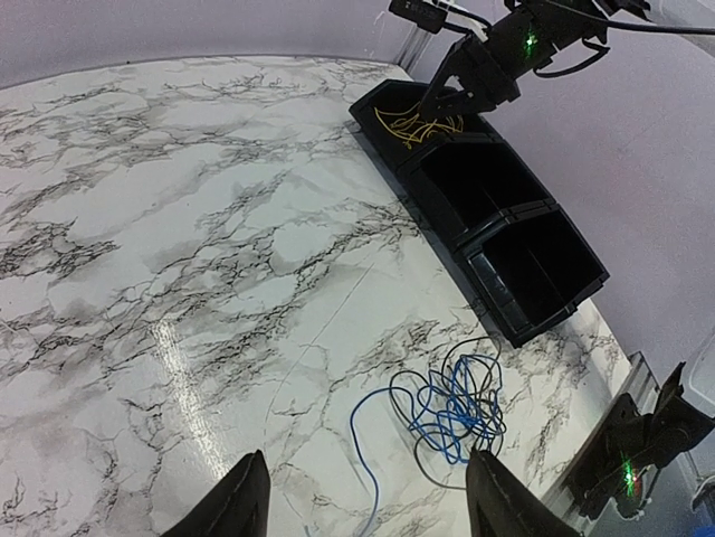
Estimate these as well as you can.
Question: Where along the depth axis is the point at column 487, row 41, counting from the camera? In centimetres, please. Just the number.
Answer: 29.3

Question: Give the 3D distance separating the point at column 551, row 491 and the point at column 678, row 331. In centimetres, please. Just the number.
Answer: 35.5

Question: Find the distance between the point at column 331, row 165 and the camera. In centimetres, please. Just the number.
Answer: 43.4

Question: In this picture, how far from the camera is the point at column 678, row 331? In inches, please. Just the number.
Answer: 17.5

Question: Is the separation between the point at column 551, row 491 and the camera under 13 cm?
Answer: Nope

